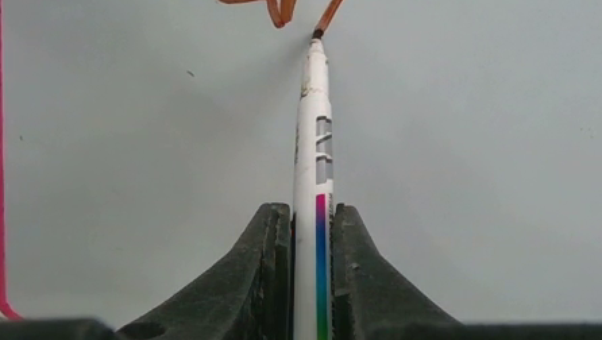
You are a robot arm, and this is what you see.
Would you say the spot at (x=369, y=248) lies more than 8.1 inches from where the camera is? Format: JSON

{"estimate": false}

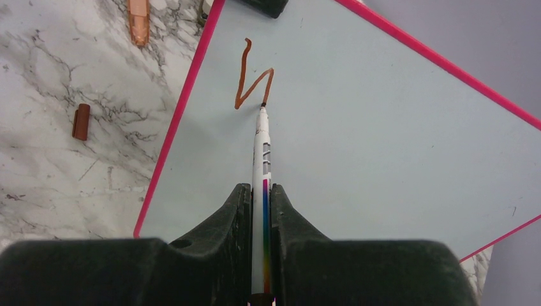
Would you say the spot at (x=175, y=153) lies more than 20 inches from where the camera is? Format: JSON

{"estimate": false}

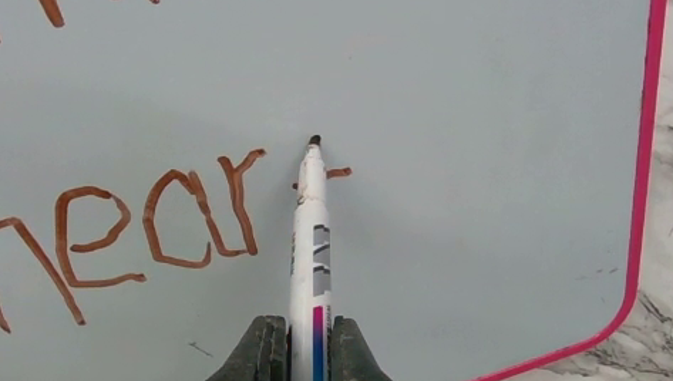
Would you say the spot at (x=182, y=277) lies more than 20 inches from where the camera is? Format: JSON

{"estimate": false}

